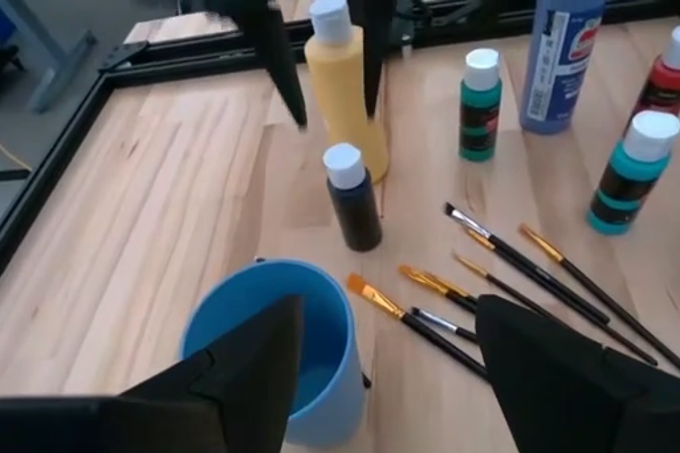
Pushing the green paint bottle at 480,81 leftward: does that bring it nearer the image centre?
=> yes
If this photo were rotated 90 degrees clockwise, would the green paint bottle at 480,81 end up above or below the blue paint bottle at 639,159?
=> above
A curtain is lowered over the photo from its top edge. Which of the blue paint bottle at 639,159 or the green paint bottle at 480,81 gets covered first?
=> the green paint bottle
